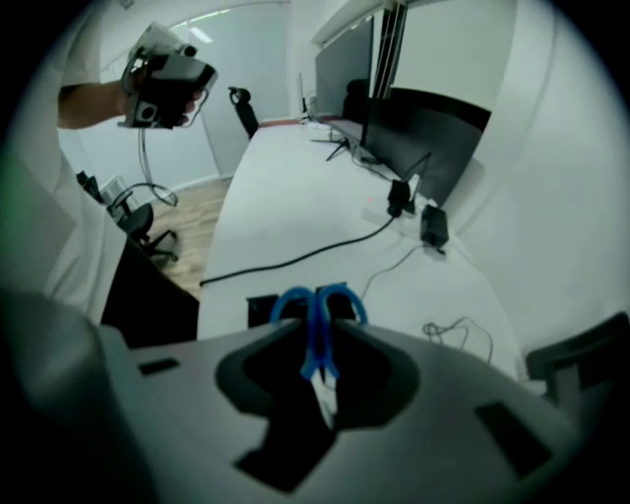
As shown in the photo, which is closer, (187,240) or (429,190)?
(429,190)

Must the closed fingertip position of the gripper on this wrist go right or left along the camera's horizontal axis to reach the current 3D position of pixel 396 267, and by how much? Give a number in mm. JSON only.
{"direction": "right", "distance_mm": 151}

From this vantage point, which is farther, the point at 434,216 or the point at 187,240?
the point at 187,240

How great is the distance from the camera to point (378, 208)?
316mm

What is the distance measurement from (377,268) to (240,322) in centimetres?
24.1

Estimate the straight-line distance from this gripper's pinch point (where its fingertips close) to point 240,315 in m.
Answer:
0.149

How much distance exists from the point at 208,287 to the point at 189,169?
2.671 metres

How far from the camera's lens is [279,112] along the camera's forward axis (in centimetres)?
155.6

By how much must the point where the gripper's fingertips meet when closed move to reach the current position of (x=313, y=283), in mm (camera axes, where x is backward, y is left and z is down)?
(-129, 1, 4)

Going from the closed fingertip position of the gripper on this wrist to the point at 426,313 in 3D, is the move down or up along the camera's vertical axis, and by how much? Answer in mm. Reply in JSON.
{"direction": "down", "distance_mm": 57}

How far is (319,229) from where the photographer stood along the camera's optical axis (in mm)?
306

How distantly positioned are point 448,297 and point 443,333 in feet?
0.236

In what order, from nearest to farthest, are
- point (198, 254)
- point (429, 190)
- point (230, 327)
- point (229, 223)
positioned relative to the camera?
1. point (230, 327)
2. point (229, 223)
3. point (429, 190)
4. point (198, 254)

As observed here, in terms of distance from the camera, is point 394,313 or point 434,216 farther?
point 434,216

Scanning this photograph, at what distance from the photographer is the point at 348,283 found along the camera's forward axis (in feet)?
0.776

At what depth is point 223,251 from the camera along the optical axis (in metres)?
0.260

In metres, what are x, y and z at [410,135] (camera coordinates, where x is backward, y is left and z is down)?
(-0.359, -0.292, -0.357)

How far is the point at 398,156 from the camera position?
1.482ft

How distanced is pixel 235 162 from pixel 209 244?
1.520 metres

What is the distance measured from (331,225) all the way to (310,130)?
1.031 m

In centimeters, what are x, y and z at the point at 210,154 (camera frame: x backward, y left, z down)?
(-168.1, 159.6, -138.0)

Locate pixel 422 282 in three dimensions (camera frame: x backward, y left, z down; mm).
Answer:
(-241, -194, 64)

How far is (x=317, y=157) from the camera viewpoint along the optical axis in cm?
56.3

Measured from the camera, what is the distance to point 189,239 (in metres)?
1.211

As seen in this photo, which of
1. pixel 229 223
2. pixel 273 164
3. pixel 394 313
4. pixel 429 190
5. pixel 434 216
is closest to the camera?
pixel 394 313

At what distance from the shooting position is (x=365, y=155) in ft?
2.034

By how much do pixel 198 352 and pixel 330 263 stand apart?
22.5cm
